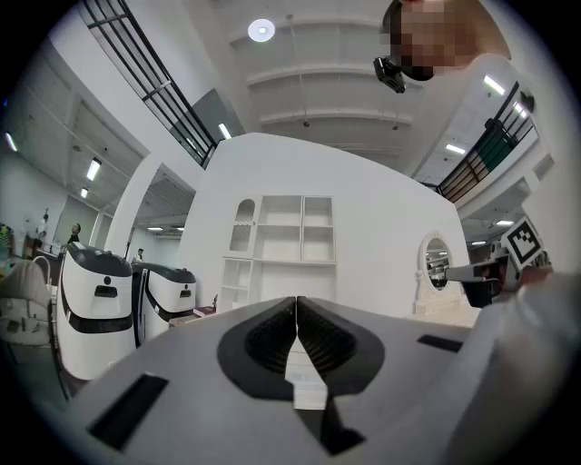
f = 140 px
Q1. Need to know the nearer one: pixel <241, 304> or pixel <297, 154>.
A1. pixel <241, 304>

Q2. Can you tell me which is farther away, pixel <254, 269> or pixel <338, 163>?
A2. pixel <338, 163>

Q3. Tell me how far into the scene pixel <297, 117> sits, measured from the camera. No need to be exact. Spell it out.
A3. four hundred thirteen centimetres

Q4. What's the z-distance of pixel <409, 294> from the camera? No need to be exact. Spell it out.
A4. one hundred nine centimetres

